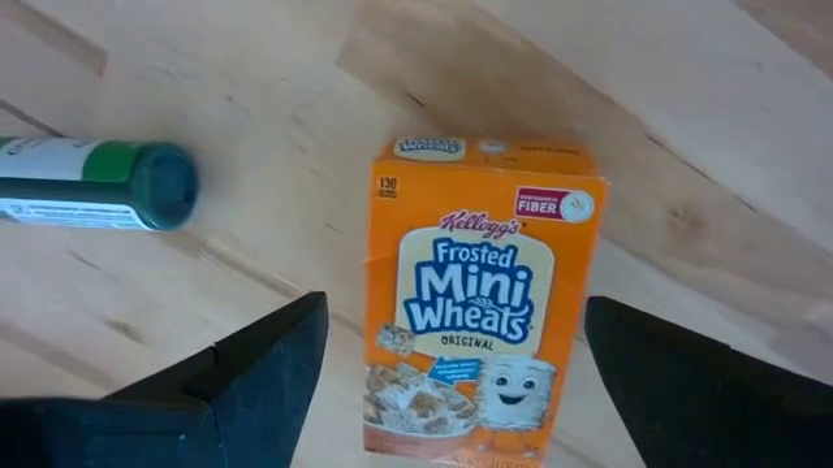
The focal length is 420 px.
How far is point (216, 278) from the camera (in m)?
0.20
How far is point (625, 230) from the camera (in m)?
0.17
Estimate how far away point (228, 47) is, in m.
0.16
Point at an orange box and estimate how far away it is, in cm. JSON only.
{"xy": [487, 206], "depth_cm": 12.9}
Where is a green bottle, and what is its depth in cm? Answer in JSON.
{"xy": [76, 182], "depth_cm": 14.9}
